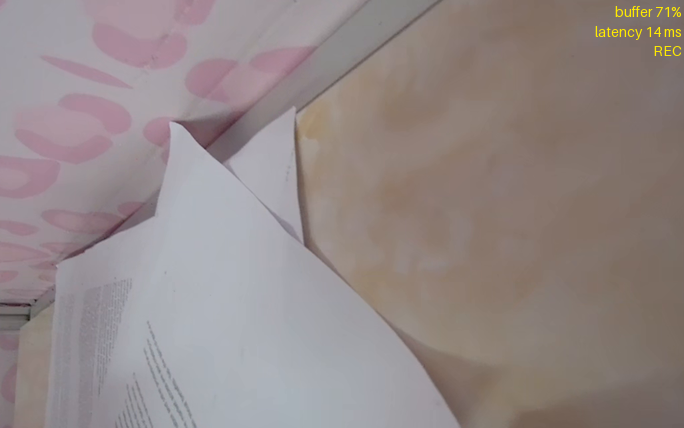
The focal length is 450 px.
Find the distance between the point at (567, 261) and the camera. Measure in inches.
The point at (567, 261) appears at a camera distance of 3.8 inches.
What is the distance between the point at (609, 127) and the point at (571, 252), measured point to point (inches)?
Taking depth into account, the point at (609, 127) and the point at (571, 252) are 1.0 inches apart.
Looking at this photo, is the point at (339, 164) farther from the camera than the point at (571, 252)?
yes
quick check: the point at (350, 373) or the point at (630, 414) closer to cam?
Looking at the point at (350, 373) and the point at (630, 414), what sits nearer the lens is the point at (630, 414).
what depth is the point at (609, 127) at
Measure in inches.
From where the picture was taken, the point at (609, 127) is about 3.7 inches away.
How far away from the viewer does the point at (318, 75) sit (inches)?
From the viewpoint of this photo, the point at (318, 75) is 7.5 inches away.
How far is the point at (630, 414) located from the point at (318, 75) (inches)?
distance from the point at (630, 414) to the point at (318, 75) is roughly 5.9 inches
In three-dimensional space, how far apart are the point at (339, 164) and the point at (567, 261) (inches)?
The estimated distance from the point at (567, 261) to the point at (339, 164) is 2.9 inches.
